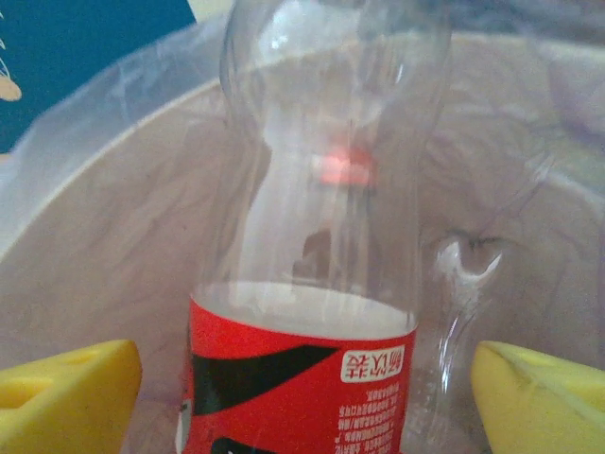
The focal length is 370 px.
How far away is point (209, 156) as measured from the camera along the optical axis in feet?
0.57

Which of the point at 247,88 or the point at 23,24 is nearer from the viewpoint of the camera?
the point at 247,88

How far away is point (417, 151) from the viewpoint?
0.613 feet

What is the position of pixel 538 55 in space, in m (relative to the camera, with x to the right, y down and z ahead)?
(0.083, -0.060, 0.128)

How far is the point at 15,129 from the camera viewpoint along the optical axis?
41.5 cm

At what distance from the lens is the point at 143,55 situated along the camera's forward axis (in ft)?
0.45

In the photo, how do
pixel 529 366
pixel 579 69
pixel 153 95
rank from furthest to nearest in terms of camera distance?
pixel 153 95
pixel 579 69
pixel 529 366

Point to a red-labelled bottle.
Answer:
(302,369)

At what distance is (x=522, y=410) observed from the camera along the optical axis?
0.242 feet

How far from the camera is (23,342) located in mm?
131

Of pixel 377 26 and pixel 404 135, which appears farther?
pixel 404 135

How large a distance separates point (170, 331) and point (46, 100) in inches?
12.17

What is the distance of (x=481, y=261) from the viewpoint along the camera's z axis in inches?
8.52

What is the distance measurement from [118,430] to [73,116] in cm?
10.8

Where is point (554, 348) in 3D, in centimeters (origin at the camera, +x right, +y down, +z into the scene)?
(14.4, 6.9, 20.9)

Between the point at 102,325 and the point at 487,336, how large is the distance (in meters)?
0.21

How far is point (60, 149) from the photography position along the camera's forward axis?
0.447 ft

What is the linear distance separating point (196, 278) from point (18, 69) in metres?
0.30
